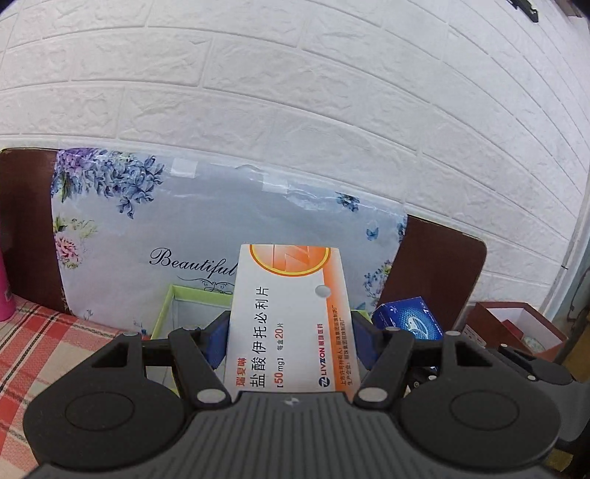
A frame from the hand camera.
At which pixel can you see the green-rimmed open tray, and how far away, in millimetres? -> (x=195, y=293), 336mm
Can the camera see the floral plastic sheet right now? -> yes
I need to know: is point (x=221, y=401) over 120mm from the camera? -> no
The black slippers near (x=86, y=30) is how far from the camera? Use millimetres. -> not in view
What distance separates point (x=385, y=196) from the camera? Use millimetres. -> 354
